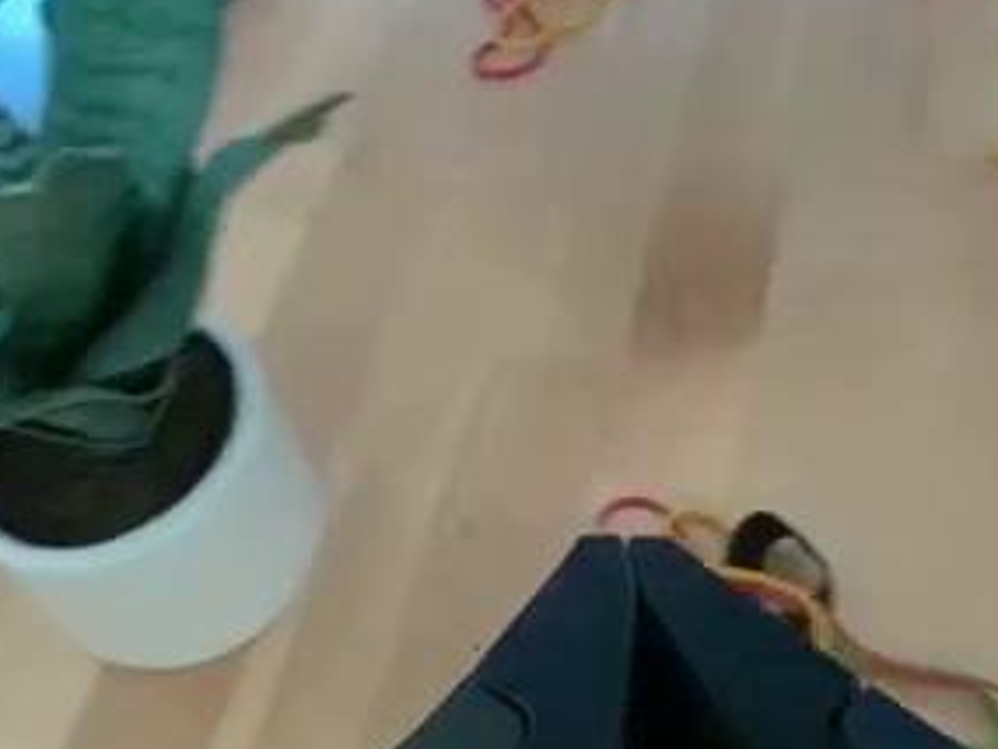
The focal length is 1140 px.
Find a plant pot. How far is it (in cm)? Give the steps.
Pixel: (180, 582)
Opposite edges: (9, 576), (300, 455)
Size in the image = √((300 − 9)² + (576 − 455)²) = 315 px
True size ≈ 9.2 cm
Distance from the camera = focal length × true size / size in the image = 1140 × 9.2 / 315 = 33.3 cm
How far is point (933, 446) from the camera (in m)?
0.374
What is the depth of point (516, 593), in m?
0.365
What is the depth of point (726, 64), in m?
0.498
